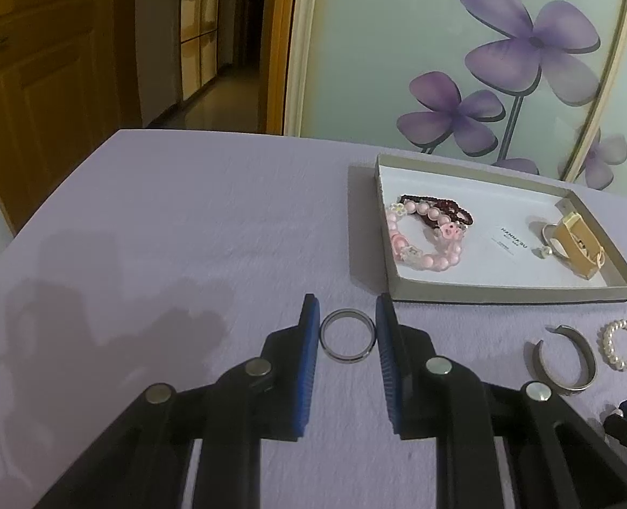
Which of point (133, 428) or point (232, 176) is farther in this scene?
point (232, 176)

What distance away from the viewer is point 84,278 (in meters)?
0.229

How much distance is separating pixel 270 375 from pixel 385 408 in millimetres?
134

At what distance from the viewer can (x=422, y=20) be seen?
0.541 m

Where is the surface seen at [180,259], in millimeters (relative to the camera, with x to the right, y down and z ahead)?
(-110, 5, 257)

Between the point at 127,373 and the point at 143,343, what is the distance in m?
0.026

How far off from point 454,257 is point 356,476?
195 mm

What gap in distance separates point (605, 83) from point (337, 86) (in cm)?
74.1

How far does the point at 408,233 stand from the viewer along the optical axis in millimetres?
300

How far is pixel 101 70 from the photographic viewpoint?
1075 millimetres

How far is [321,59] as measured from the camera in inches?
24.71

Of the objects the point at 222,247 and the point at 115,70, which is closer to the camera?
the point at 222,247

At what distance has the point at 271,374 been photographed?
79 millimetres

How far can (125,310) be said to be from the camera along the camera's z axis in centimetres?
21.5

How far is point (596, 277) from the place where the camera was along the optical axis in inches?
10.62

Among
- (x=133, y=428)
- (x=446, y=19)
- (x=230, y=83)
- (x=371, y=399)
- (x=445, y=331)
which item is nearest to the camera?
(x=133, y=428)

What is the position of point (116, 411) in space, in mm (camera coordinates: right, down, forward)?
(-124, 100, 162)
